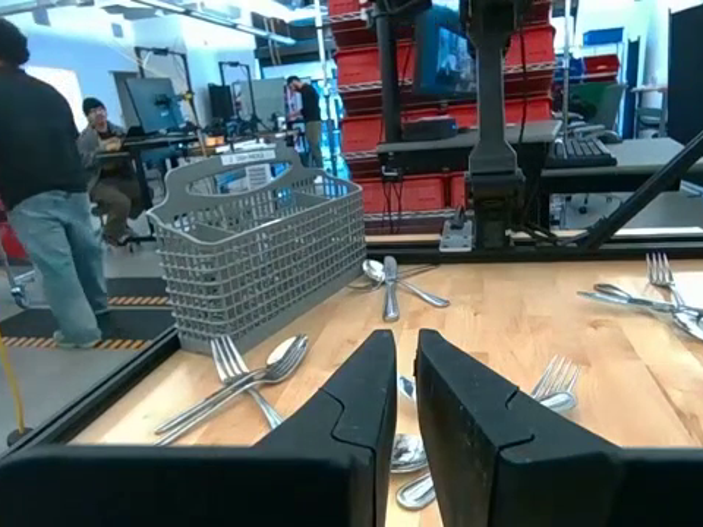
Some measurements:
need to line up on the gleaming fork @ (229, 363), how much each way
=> 15.4 centimetres to the left, 20.1 centimetres down
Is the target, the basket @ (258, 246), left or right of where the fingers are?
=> Left
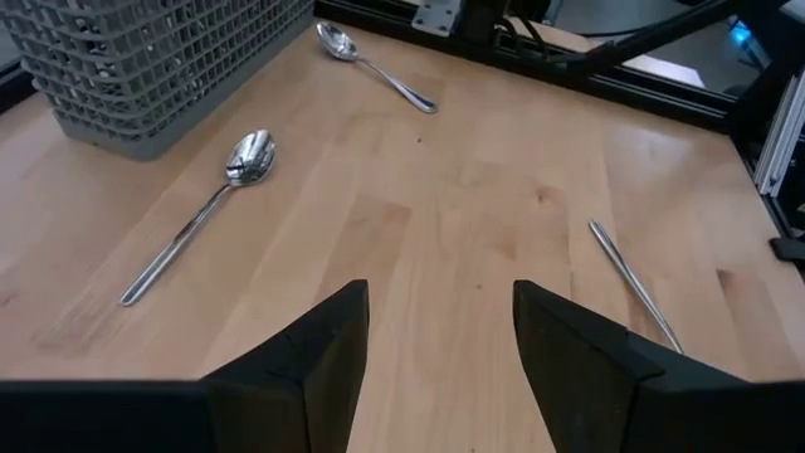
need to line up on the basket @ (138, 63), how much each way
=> 20.1 centimetres to the left, 6.9 centimetres up
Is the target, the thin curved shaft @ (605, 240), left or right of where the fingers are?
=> Right
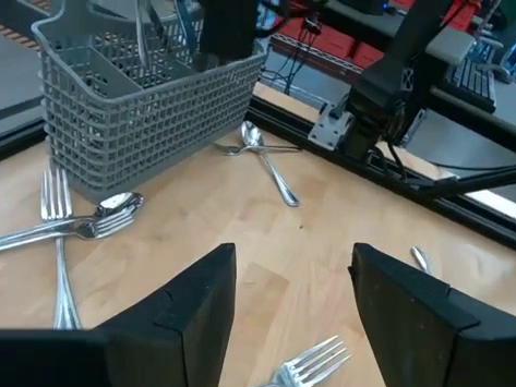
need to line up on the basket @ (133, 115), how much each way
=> 13.9 centimetres to the left, 1.6 centimetres up
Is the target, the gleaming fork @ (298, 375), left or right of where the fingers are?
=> Right
